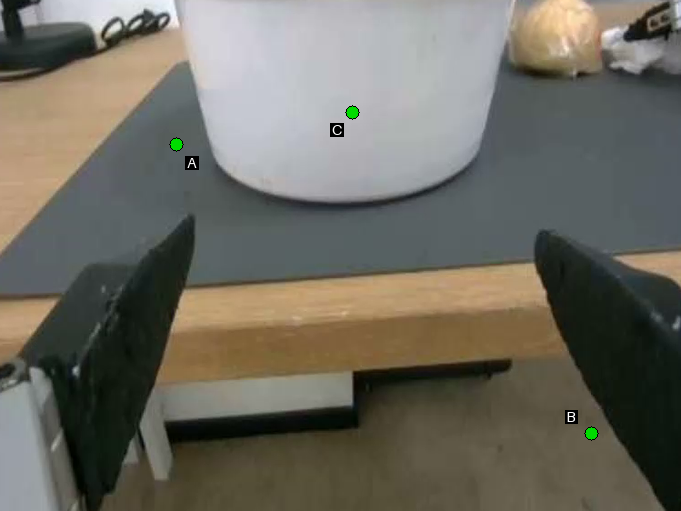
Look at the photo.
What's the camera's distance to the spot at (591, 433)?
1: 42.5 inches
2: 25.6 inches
1
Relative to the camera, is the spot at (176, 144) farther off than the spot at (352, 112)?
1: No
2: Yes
2
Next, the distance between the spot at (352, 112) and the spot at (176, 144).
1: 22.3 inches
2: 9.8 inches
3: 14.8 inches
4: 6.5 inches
4
